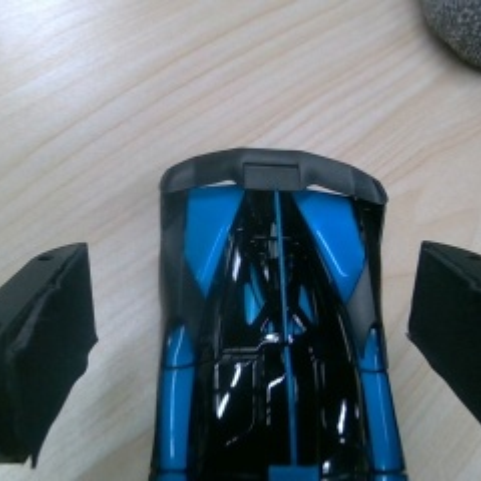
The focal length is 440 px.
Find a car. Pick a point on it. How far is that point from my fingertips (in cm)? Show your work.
Where the fingertips would meet: pixel (245, 269), depth ≈ 11.4 cm
Car: pixel (275, 409), depth ≈ 9.7 cm
Ahead = object depth − fingertip depth = 9.7 − 11.4 = -1.7 cm
Right of the fingertips ≈ 0.5 cm
Down from the fingertips ≈ 3.0 cm
Straight-line distance = √(ahead² + right² + down²) = √((-1.7)² + 0.5² + 3.0²) = 3.5 cm
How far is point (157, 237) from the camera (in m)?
0.156
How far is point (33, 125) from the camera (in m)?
0.172
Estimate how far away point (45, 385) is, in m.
0.071
